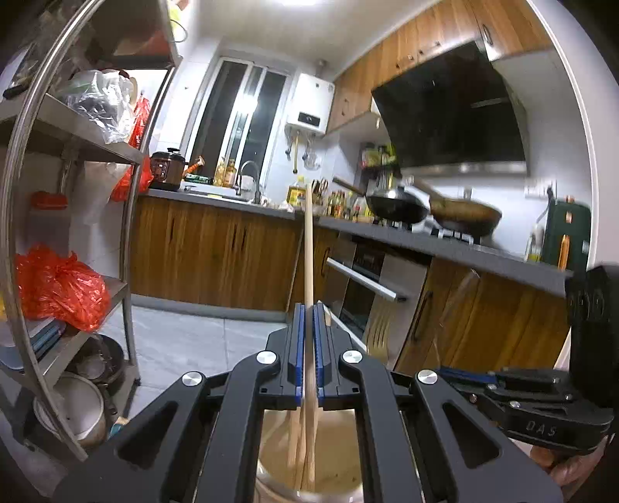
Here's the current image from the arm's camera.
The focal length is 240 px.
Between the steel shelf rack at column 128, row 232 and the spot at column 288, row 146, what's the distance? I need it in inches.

65.6 in.

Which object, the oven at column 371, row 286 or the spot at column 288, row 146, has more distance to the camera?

The spot at column 288, row 146.

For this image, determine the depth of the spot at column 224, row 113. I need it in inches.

72.2 in.

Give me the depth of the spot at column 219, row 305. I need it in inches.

59.0 in.

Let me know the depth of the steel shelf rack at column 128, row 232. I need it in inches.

24.3 in.

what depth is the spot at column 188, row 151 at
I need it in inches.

71.0 in.

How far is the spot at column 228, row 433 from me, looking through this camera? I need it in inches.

1.8 in.

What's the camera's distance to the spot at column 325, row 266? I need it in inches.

47.2 in.

